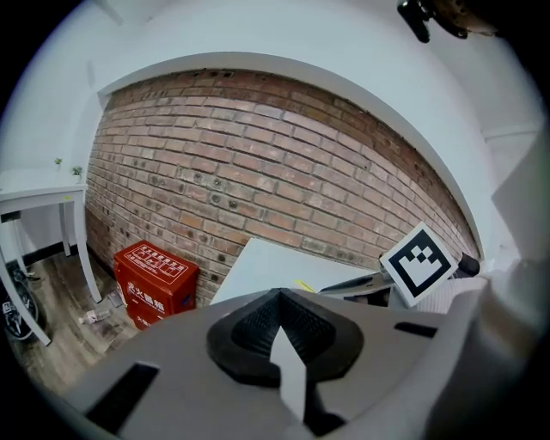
In camera coordinates, pixel (281, 106) has a depth of 43.0cm.
Pixel (239, 117) has a depth from the camera of 43.5cm.
Pixel (186, 136) and pixel (239, 117) sit about 24.6cm from each other.
Pixel (380, 171) appears at a camera distance of 48.0cm.
Looking through the camera, pixel (186, 136) is about 43.9cm away.
Looking through the camera, pixel (353, 220) is about 51.5cm away.
In this image, the depth of pixel (265, 148) is roughly 46.1cm.
